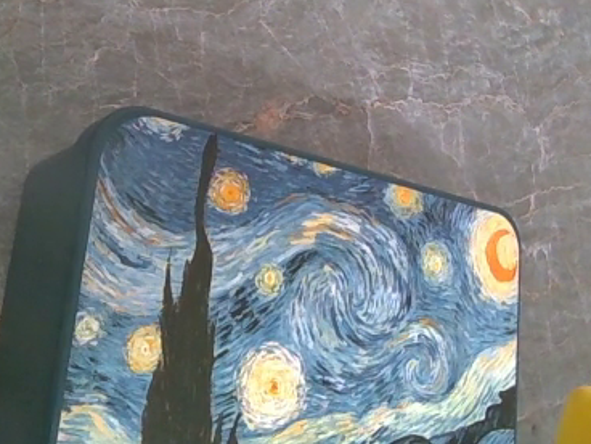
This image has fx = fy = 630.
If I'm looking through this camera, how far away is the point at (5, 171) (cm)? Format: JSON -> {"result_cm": 20.5}
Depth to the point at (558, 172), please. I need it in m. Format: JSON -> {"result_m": 0.416}
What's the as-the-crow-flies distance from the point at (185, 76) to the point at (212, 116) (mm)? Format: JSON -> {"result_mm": 20}
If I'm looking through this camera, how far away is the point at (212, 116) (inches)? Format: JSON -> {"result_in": 10.2}
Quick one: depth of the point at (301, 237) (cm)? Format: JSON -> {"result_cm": 18.6}
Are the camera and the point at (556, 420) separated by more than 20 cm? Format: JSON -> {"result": true}
